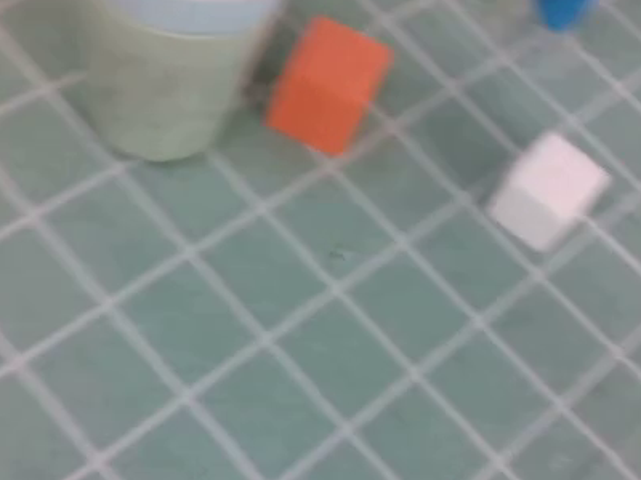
Someone behind the camera has a finger on the white block seen at (548, 189). Should I tell them to slide it right or left to reach the orange block seen at (329, 85)?

left

To centre the white block seen at (548, 189) in the frame, would a left or right pan of the camera help?

right

